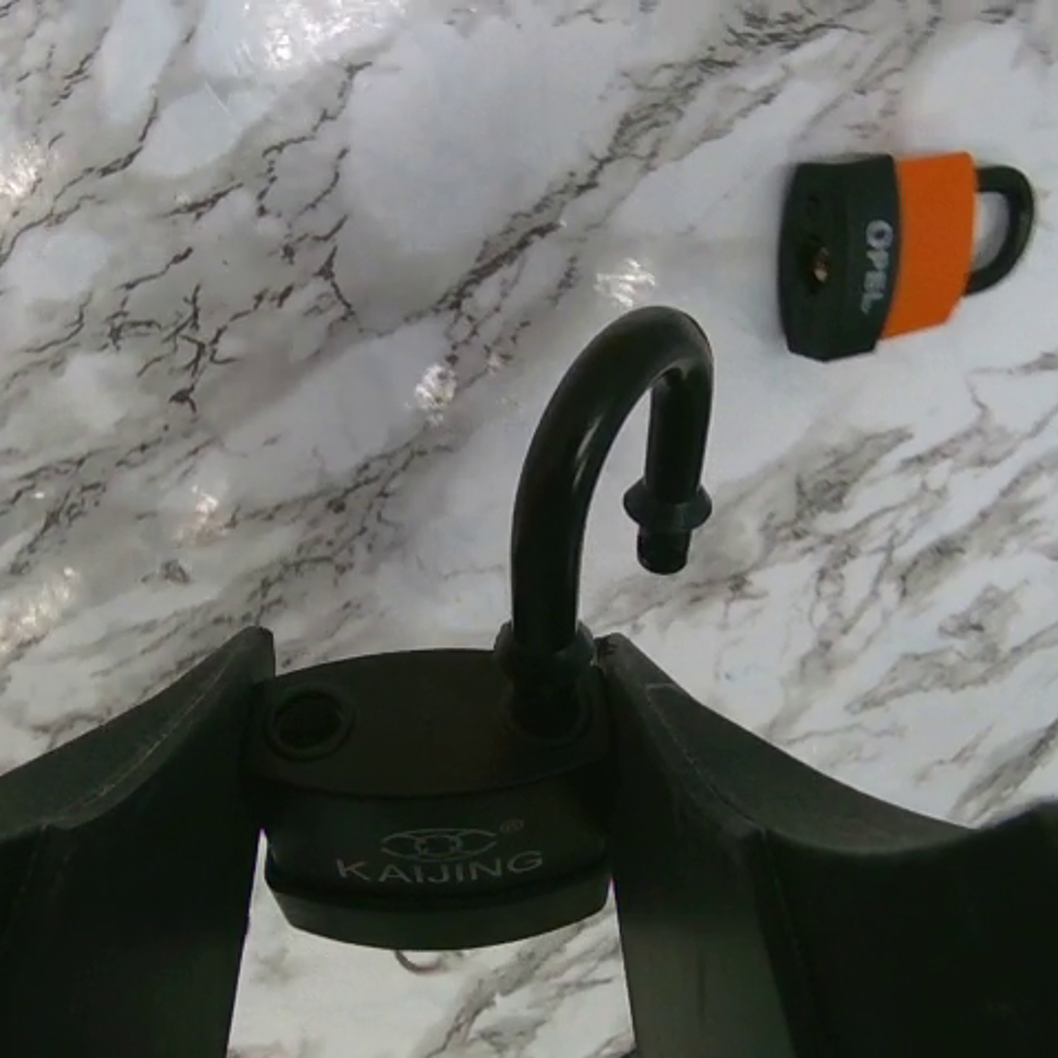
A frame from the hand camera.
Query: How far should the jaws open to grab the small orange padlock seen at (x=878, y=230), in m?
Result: 0.040
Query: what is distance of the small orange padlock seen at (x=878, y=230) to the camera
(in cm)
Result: 19.4
